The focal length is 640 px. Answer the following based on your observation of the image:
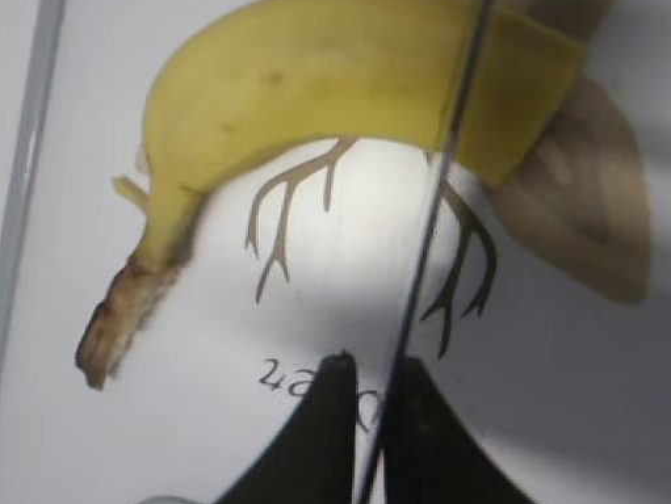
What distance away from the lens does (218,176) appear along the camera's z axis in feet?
0.557

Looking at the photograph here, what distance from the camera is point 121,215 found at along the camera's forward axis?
0.200 m

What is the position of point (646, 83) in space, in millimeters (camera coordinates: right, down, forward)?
(76, -41, 155)

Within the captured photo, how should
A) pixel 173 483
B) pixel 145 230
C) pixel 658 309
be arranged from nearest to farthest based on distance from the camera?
1. pixel 658 309
2. pixel 145 230
3. pixel 173 483

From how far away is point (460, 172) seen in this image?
0.557 ft

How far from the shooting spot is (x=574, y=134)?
0.529 feet

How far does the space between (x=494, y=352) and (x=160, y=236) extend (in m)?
0.098

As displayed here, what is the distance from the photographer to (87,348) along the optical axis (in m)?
0.205

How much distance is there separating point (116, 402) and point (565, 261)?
0.474 feet

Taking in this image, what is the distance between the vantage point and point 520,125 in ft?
0.486

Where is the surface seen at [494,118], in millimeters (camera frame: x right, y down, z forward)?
(37, -31, 148)

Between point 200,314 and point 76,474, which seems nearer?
point 200,314

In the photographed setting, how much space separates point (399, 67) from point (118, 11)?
9.5cm

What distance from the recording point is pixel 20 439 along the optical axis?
223 mm

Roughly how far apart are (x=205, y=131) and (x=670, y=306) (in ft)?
0.411

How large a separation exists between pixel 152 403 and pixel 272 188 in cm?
8.0

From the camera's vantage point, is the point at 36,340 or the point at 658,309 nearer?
the point at 658,309

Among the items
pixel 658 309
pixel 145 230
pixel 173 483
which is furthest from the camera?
pixel 173 483

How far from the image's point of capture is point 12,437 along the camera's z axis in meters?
0.224

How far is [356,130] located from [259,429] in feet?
0.324

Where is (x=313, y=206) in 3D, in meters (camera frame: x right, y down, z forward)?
(-0.006, -0.013, 0.183)

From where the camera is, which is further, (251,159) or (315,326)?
(315,326)

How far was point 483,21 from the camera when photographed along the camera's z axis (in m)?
0.148
